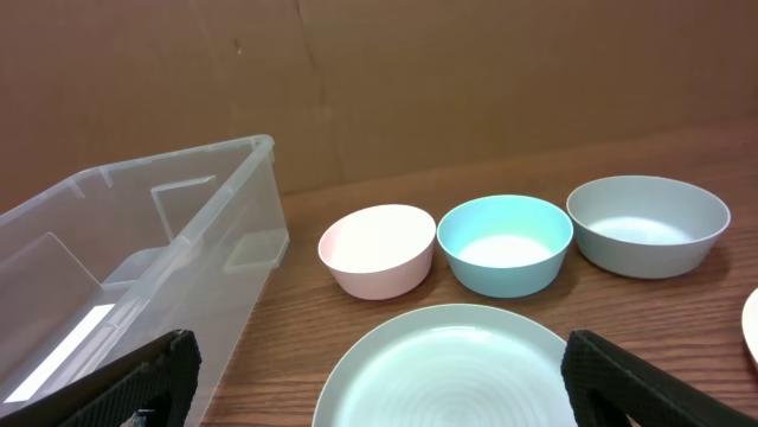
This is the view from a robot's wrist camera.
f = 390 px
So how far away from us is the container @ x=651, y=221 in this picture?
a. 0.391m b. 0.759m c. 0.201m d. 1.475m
a

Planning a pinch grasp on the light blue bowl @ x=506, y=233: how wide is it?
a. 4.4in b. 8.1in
a

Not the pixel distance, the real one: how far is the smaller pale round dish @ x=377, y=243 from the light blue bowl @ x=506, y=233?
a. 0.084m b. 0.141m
b

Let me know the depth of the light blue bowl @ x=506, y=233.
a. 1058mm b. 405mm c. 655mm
b

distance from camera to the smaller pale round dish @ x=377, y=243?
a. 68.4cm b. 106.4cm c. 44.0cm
c

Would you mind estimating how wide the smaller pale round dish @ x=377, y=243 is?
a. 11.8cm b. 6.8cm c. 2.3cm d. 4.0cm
a

